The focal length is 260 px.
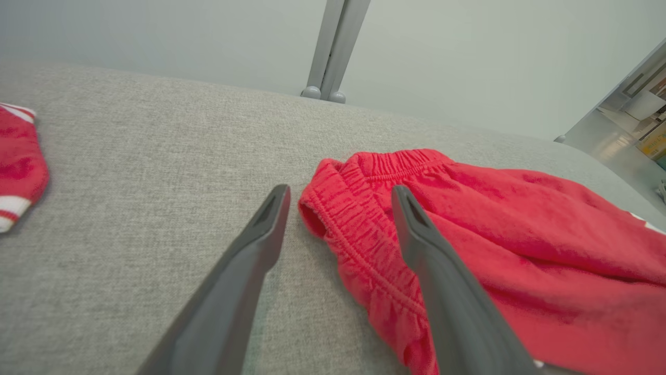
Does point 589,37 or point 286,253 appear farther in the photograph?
point 589,37

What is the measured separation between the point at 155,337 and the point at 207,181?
0.081 metres

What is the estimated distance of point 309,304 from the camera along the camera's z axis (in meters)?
0.118

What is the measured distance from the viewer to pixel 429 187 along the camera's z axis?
14.2cm

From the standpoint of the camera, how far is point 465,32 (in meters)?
0.545

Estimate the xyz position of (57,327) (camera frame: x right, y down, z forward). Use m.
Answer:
(-0.101, 0.054, 0.085)

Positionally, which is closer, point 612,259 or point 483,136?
point 612,259

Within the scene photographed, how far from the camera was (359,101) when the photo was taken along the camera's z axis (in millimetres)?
612

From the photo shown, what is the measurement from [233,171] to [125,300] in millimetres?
84

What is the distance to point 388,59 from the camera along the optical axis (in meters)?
0.550

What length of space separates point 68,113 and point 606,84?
124.6 centimetres

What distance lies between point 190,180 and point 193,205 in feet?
0.062

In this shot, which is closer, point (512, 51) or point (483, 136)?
point (483, 136)

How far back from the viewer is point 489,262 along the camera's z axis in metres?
0.120

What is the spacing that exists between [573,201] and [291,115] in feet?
0.700

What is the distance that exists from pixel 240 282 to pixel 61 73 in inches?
9.64

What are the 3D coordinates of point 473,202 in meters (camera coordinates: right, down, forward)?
(0.073, 0.012, 0.133)

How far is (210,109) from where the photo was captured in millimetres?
202

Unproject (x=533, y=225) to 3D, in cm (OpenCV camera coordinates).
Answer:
(10.1, 2.3, 12.7)

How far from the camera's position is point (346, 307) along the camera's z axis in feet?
0.402

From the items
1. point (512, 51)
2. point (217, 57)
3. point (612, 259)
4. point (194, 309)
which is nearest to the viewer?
point (194, 309)

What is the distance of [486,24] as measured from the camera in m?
0.540

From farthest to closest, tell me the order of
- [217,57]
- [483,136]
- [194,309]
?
[217,57] → [483,136] → [194,309]
